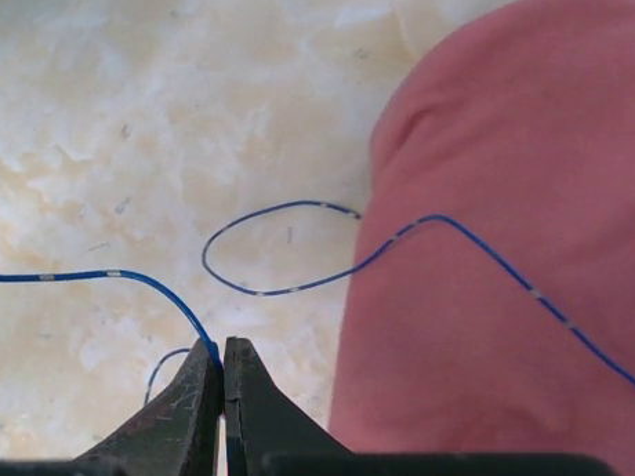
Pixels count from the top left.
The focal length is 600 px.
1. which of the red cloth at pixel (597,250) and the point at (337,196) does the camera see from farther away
point at (337,196)
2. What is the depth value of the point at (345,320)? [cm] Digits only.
21.4
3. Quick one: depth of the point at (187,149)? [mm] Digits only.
284
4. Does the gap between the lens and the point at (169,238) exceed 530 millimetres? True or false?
False.
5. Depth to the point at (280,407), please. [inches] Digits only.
3.8
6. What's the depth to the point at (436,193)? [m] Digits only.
0.198
